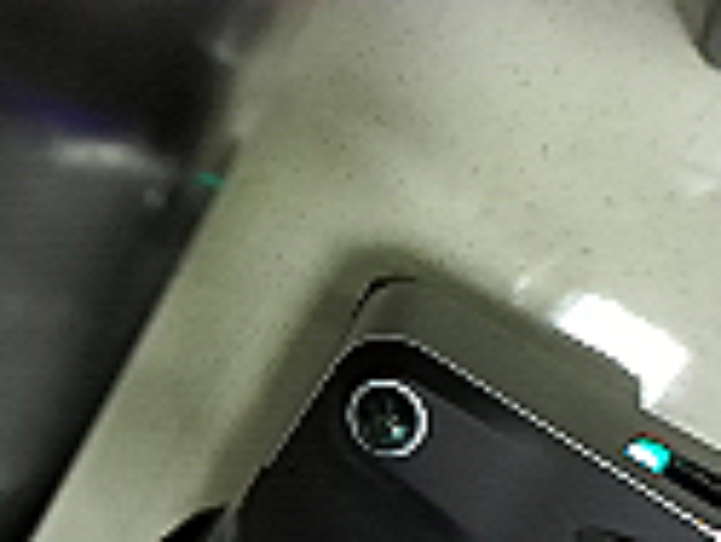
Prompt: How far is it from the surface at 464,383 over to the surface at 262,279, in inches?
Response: 15.7 in.

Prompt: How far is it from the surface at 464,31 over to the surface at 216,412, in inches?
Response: 23.2 in.

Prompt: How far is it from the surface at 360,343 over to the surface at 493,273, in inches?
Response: 11.8 in.

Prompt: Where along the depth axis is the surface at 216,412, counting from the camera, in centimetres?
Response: 72.8 cm.

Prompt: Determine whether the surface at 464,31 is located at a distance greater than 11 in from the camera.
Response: Yes.

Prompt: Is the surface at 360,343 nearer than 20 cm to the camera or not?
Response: No.

